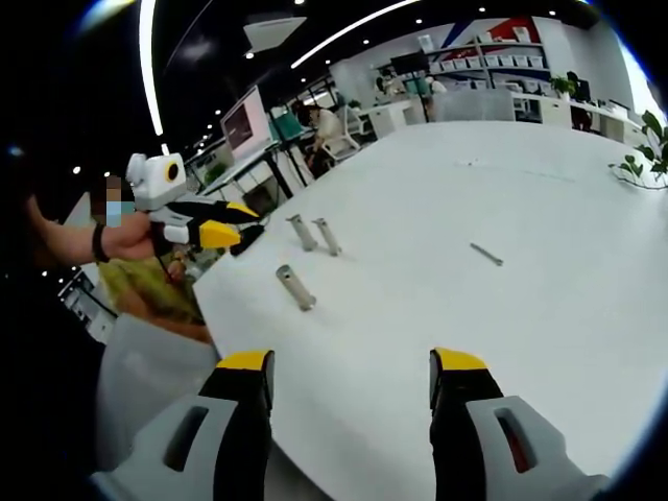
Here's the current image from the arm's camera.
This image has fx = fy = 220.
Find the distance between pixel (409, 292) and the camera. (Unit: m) It's 0.235 m away.
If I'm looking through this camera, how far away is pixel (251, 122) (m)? 0.672 m or so.
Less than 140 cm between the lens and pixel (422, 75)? No
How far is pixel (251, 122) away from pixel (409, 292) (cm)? About 81.6 cm, straight-line.
